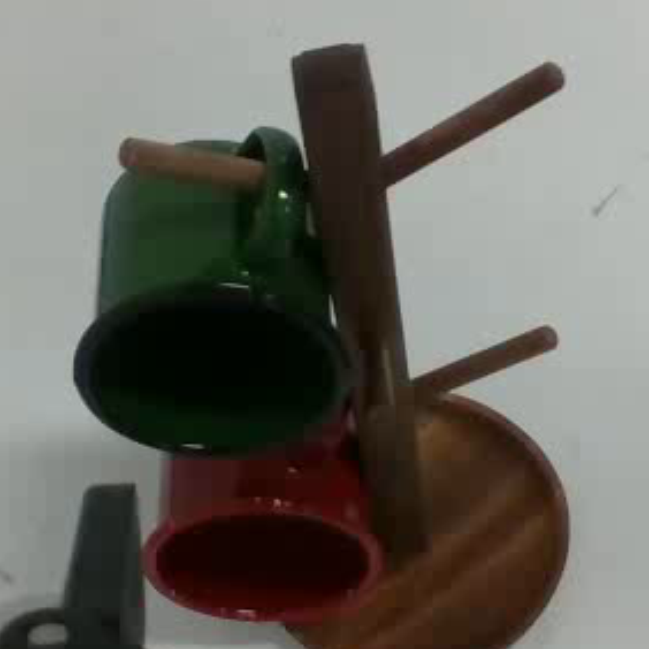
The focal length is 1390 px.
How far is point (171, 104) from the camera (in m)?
0.842
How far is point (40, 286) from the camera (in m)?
0.781
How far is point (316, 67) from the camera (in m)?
0.397
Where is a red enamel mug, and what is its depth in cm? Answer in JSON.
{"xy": [265, 539], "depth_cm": 62.8}
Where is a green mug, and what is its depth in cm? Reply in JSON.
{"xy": [208, 355], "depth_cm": 51.1}
